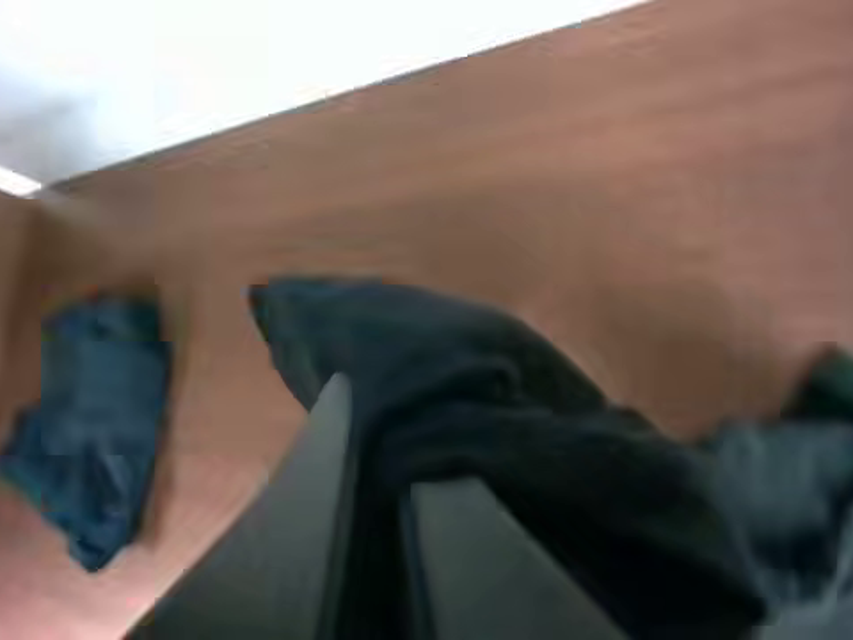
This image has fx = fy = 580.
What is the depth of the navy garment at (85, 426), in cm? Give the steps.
Real span ≈ 29.1 cm
Edge pixels: (58, 527), (119, 300)
Apparent span = √((119 - 58)² + (527 - 300)²) = 235 px
Depth = focal length · real span / apparent span = 580 · 29.1 / 235 = 71.8 cm
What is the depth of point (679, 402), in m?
0.406
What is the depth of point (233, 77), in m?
0.624
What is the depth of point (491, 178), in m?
0.540
